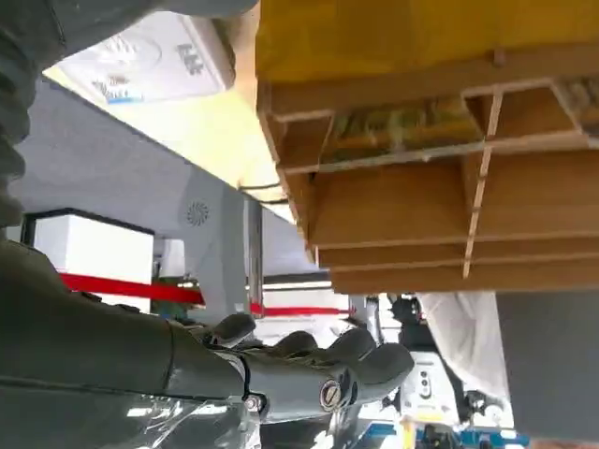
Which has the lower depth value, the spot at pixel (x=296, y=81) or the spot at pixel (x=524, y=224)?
the spot at pixel (x=296, y=81)
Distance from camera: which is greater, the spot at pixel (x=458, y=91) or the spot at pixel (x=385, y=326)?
the spot at pixel (x=385, y=326)
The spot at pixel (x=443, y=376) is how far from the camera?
194.2 centimetres
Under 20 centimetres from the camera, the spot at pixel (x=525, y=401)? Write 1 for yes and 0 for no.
0
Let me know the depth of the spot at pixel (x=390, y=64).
17.7 centimetres
